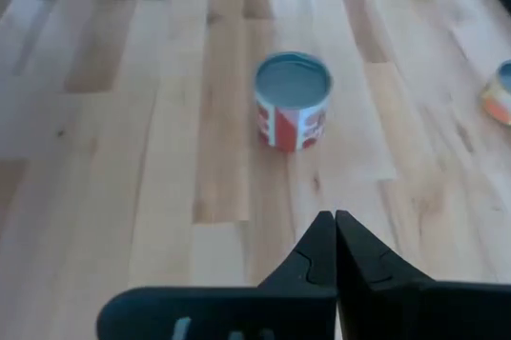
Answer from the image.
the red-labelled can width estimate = 2 inches
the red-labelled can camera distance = 10 inches
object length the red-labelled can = 3 inches
